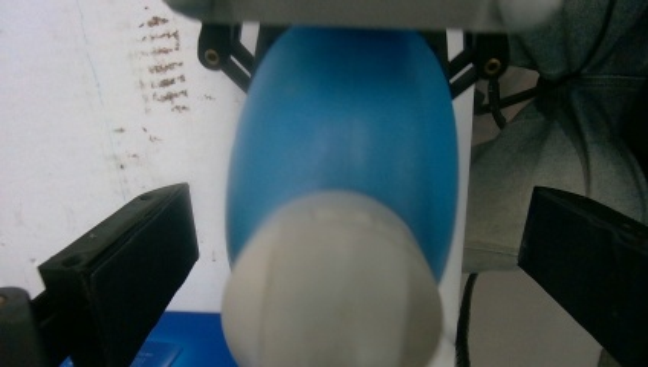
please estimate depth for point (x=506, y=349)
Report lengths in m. Looks like 1.063 m.
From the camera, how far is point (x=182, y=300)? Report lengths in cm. The camera is 31.9 cm from point (x=182, y=300).
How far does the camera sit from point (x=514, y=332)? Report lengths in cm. It's roughly 104.6 cm from the lens.
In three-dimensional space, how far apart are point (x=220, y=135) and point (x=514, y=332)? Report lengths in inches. Looks like 45.5 in.
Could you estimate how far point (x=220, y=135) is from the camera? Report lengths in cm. Maybe 27.2 cm.
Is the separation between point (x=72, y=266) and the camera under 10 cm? Yes
